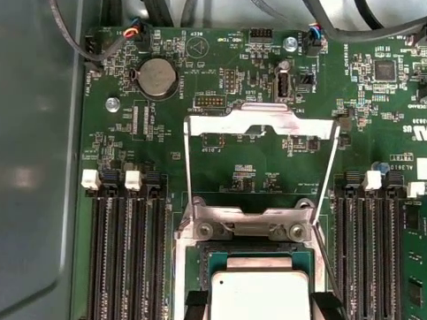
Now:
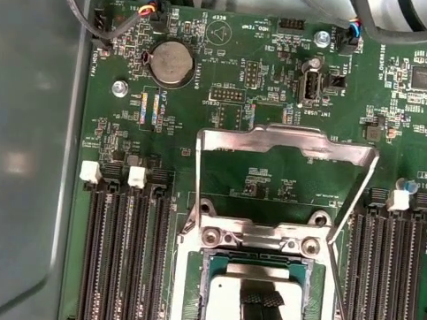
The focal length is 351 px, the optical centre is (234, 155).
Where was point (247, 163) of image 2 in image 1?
[233, 160]
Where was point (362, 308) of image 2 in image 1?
[352, 286]
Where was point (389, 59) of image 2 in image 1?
[352, 56]
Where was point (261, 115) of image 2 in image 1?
hidden
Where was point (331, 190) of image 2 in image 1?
[311, 179]
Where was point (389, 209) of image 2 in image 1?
[365, 189]
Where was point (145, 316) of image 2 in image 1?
[150, 312]
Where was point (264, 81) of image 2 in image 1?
[242, 86]
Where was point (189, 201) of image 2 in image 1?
[183, 200]
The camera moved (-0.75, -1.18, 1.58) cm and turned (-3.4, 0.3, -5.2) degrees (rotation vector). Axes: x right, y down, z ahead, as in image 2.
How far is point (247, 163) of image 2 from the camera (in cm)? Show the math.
In image 1: (233, 160)
Lens distortion: small
With the camera's turn undone = (233, 160) rotated by (3.4, -0.3, 5.2) degrees = (232, 139)
Disparity in y = 139 - 163 = -24 px
Pixels from centre = 139 - 155 = -16 px
Depth = (focal length · move down - pixels from centre · move ahead) / disparity = (351 · (-1.18) - (-16) · 1.58) / (-24) = (-414.18 - (-25.28)) / (-24) = -388.9 / (-24) = 16.2 cm
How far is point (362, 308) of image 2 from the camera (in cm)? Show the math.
In image 1: (352, 286)
Lens distortion: small
With the camera's turn undone = (352, 286) rotated by (3.4, -0.3, 5.2) degrees = (336, 272)
Disparity in y = 272 - 308 = -36 px
Pixels from centre = 272 - 155 = 117 px
Depth = (focal length · move down - pixels from centre · move ahead) / disparity = (351 · (-1.18) - 117 · 1.58) / (-36) = (-414.18 - 184.86) / (-36) = -599.04 / (-36) = 16.6 cm
